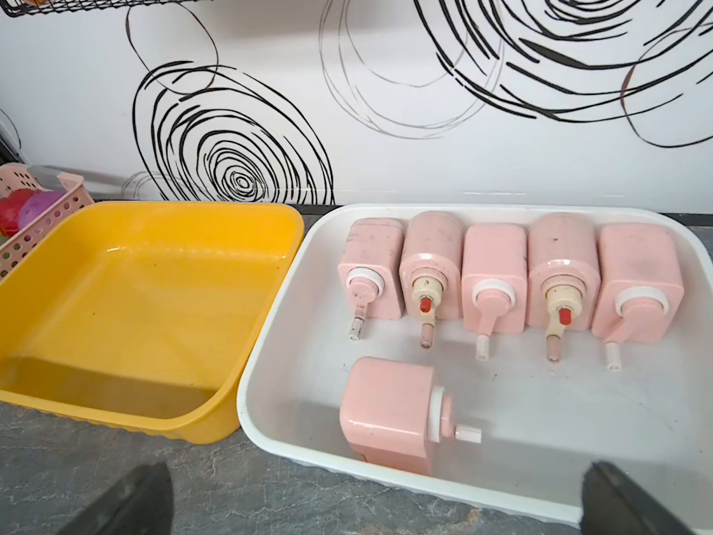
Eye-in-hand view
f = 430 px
Input: Which vertical edge of the frame is the closest one to the white storage box at (673,419), left or right?
Output: right
Input: Where, right or left, would the white storage box at (673,419) be in a top-bottom flipped copy of the picture?
Output: right
